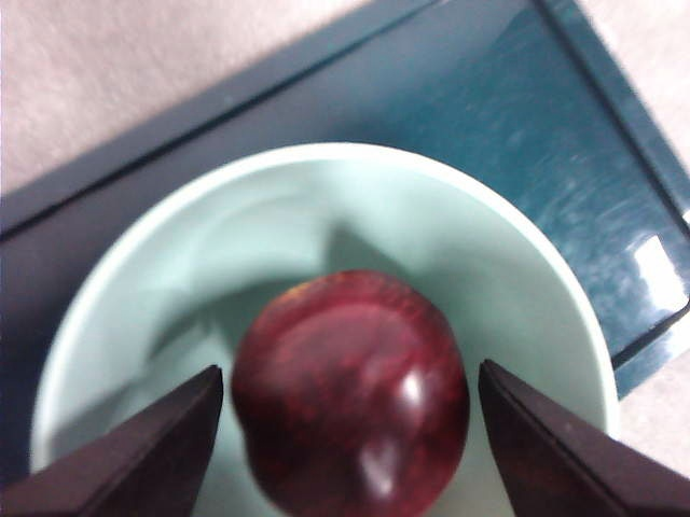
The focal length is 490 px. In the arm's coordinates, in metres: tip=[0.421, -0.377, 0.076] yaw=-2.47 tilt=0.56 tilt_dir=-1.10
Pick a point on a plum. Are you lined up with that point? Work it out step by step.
Plum: pixel (352, 391)
Spot straight below the gripper: (357, 376)
Offset right in the image ≈ -0.004 m
Offset up in the image ≈ -0.002 m
Image right, in the arm's axes = (cos(yaw), sin(yaw)) = (cos(-2.47), sin(-2.47)) = (-0.783, -0.622)
Image up, in the arm's axes = (-sin(yaw), cos(yaw)) = (0.622, -0.783)
Move = offset right · image right + offset up · image up = -0.004 · (-0.783, -0.622) + (-0.002) · (0.622, -0.783) = (0.002, 0.004) m
Goal = tip + move = (0.421, -0.377) + (0.002, 0.004) = (0.423, -0.373) m
Distance to move = √(0.002² + 0.004²) = 0.004 m
Lined up (within 0.02 m)? 0.004 < 0.02, so yes
